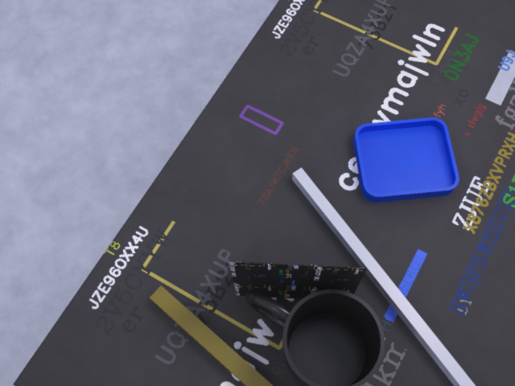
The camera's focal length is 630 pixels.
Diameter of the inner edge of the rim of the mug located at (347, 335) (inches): 2.8in
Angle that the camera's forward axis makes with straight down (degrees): 23 degrees
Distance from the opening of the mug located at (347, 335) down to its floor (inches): 2.5in
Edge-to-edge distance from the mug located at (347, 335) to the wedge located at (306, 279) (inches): 0.2in
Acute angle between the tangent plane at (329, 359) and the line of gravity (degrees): 90 degrees
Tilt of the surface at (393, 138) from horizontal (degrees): 0 degrees
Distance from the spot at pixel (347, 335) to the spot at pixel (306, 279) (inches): 3.2in
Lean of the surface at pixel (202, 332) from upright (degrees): 90 degrees
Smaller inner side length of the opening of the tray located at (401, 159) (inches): 2.8in
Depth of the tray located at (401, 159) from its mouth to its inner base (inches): 0.4in
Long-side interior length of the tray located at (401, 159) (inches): 3.3in
